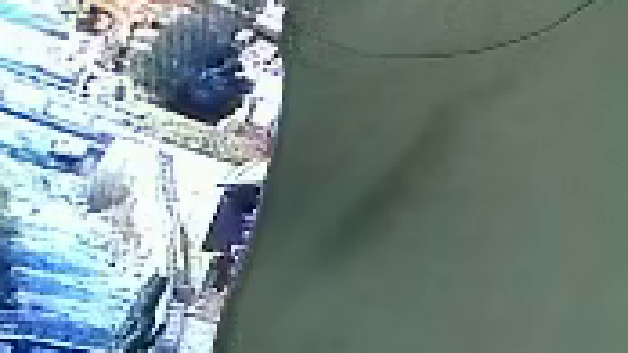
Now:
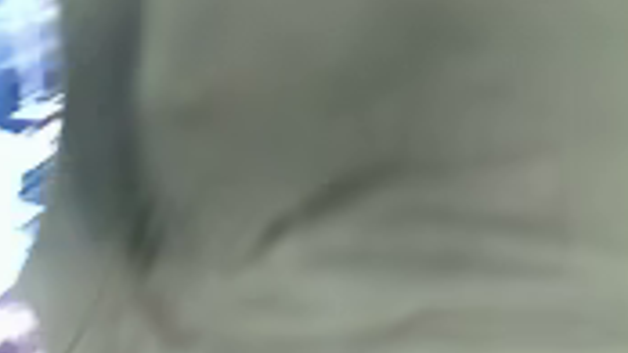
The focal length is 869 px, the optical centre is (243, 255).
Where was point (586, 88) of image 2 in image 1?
out of view
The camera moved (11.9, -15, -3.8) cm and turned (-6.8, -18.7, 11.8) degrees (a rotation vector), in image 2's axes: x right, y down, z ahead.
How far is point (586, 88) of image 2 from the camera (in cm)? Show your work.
In image 1: out of view, so can't triangulate
Depth by eye ~ 25.4 cm
